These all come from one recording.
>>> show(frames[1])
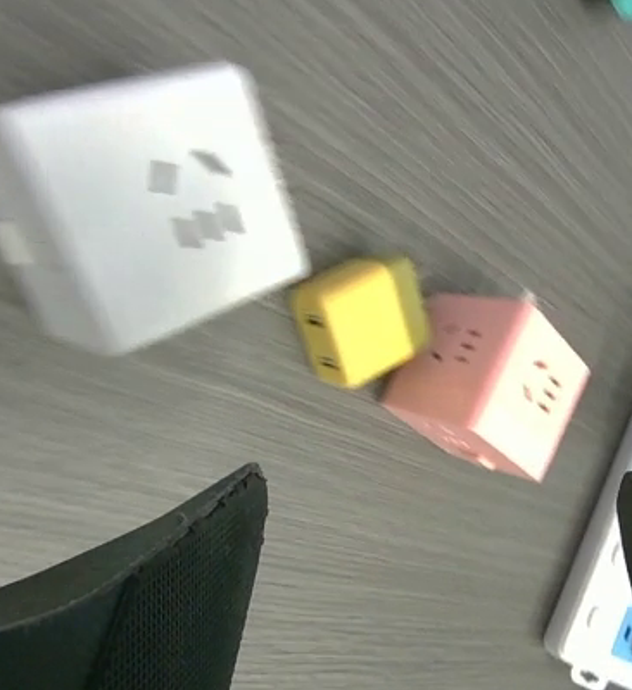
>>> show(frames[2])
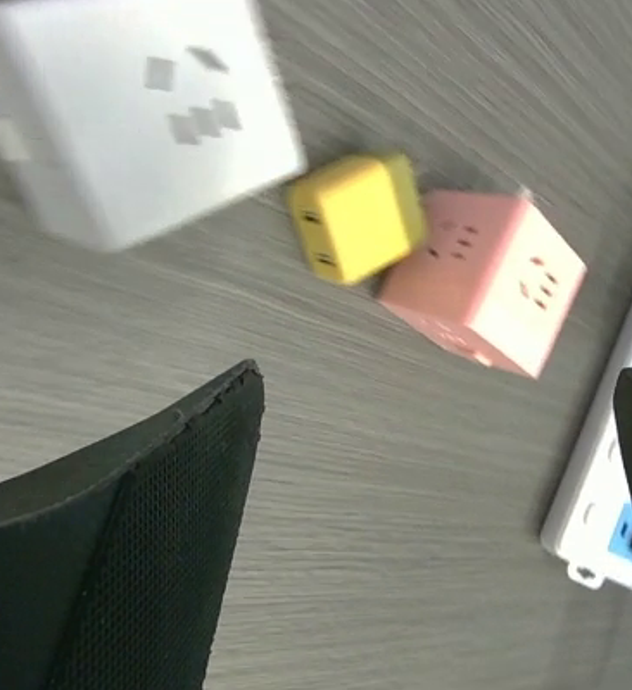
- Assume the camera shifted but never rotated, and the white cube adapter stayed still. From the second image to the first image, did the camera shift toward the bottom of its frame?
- No.
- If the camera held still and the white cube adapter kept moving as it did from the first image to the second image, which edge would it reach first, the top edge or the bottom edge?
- The top edge.
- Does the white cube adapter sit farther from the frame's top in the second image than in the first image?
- No.
